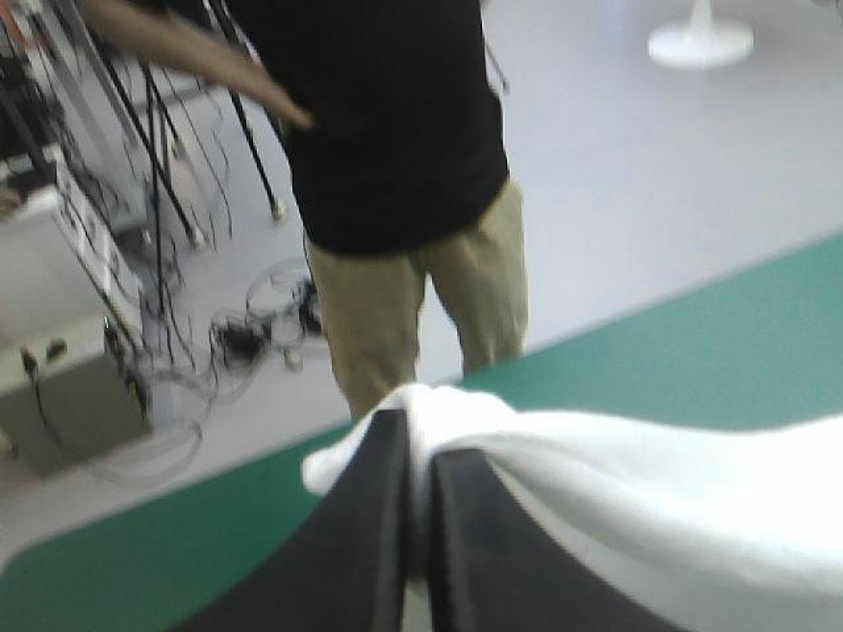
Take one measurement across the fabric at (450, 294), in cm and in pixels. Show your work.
Real span ≈ 35.1 cm
Edge pixels: (326, 333), (524, 272)
Span in pixels = √((524 - 326)² + (333 - 272)²) = 207 px
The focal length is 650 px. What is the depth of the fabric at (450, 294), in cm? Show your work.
Depth = focal length × real span / span in pixels = 650 × 35.1 / 207 = 110.2 cm
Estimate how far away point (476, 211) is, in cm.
96.3
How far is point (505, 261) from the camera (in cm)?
105.7
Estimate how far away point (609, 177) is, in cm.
240.2
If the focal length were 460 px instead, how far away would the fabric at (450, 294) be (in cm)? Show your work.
Depth = focal length × real span / span in pixels = 460 × 35.1 / 207 = 78.0 cm
